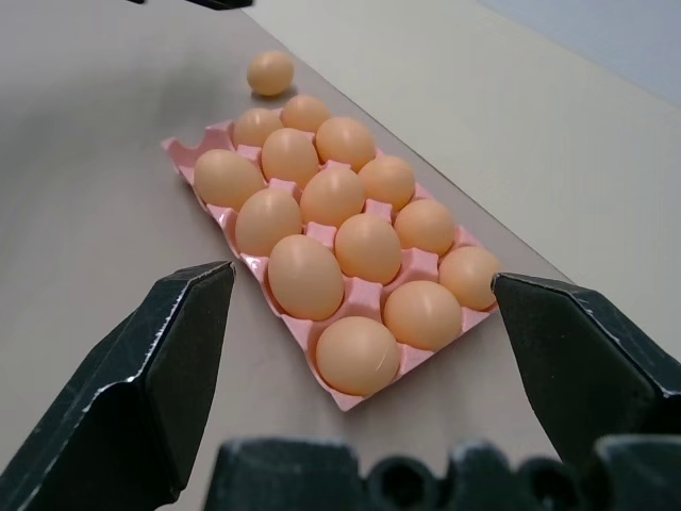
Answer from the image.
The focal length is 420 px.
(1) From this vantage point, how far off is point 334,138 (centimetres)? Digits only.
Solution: 31.2
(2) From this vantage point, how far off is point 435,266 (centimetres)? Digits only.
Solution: 25.6
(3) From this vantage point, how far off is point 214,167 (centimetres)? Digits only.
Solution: 27.6
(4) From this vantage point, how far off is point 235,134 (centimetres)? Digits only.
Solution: 31.9
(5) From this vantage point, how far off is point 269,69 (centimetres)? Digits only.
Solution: 38.7
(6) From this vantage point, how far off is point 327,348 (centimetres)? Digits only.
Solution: 21.2
